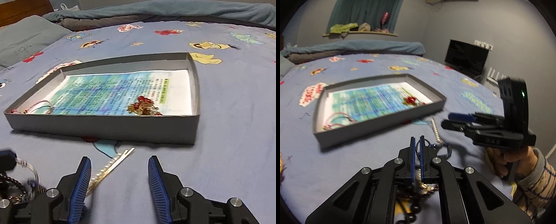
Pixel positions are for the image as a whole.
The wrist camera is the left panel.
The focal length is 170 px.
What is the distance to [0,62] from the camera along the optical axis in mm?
632

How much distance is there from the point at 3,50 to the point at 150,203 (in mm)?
1018

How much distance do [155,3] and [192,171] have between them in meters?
1.157

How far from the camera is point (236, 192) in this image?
0.107 m

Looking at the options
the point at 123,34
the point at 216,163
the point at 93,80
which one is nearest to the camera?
the point at 216,163

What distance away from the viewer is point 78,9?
5.909 ft

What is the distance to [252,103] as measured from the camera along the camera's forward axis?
0.193m

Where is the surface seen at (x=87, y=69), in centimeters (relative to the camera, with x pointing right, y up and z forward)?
(-10.9, 9.5, 35.3)

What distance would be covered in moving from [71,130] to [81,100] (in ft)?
0.328

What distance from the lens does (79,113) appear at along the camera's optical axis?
0.244m

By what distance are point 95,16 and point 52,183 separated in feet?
4.066

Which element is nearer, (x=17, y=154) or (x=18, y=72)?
(x=17, y=154)

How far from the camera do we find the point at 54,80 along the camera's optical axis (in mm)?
349

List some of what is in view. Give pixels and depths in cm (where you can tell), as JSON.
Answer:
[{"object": "red cord necklace", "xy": [38, 106]}, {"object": "folded blanket", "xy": [175, 11], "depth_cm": 94.9}, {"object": "shallow grey box", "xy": [104, 127], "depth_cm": 17.1}, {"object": "blue cartoon-print cover", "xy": [256, 132], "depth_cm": 15.2}, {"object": "red-and-gold ornament", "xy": [143, 105], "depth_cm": 21.9}, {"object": "pearl hair clip", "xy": [109, 168], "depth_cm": 14.7}]

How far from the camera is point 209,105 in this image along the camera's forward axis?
0.206 m

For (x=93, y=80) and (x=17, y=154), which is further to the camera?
(x=93, y=80)

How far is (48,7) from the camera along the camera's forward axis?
4.634 ft

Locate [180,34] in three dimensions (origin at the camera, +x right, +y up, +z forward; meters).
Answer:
(0.176, 0.306, 0.606)
